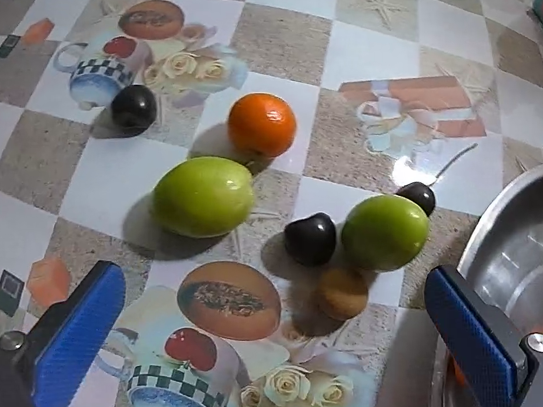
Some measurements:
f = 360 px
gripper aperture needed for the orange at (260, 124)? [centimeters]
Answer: Approximately 3.5 cm.
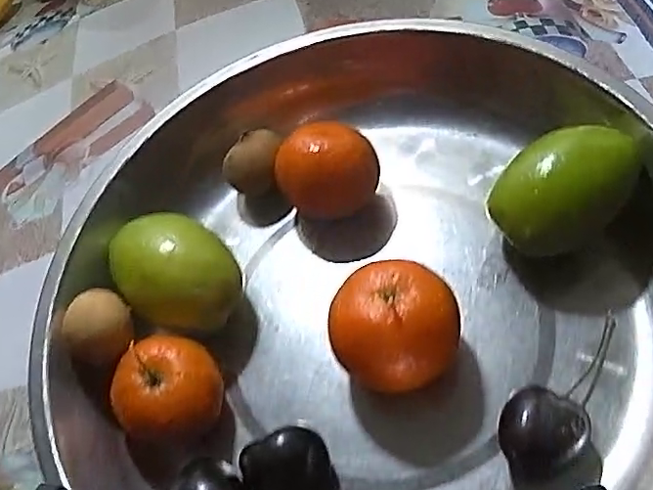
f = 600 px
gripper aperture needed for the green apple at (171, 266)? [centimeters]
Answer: Approximately 3.6 cm.
